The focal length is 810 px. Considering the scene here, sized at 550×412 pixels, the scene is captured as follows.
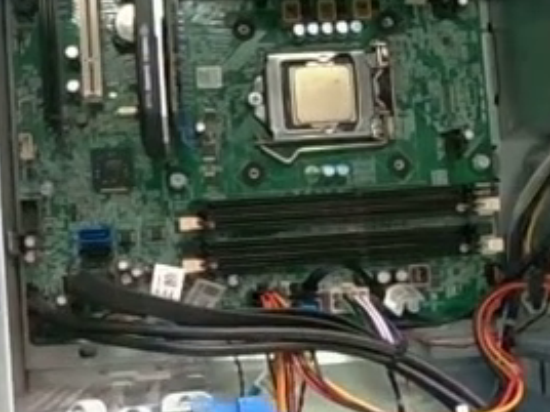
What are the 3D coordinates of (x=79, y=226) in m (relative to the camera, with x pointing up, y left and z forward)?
(-0.010, 0.099, 0.402)

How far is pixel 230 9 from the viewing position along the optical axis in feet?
1.397

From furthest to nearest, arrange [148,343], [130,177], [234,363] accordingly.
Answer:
[130,177]
[234,363]
[148,343]

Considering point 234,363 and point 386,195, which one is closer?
point 234,363

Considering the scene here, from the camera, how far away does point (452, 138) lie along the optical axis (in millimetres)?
428

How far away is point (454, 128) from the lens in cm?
42.9

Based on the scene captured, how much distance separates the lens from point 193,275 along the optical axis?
15.80 inches

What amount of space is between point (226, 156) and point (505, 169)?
15.0 centimetres

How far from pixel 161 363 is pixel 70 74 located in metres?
0.154

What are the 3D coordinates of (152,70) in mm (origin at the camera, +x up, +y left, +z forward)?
(57, 52, 346)

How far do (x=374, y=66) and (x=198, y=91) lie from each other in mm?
92

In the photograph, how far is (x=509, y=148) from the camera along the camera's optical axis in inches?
17.65

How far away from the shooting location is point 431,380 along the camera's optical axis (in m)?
0.350

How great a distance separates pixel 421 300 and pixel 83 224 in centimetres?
17.3

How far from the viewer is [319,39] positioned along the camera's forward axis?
1.404 ft

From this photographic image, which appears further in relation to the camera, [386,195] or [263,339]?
[386,195]

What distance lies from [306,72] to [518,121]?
0.110 m

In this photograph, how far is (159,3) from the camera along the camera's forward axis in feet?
1.148

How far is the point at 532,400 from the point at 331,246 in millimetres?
122

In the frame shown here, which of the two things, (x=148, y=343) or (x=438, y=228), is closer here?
(x=148, y=343)

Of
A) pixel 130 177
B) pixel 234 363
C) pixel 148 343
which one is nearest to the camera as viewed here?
pixel 148 343

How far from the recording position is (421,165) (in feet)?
1.410

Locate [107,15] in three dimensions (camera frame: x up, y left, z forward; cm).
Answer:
(9.6, 8.5, 41.2)
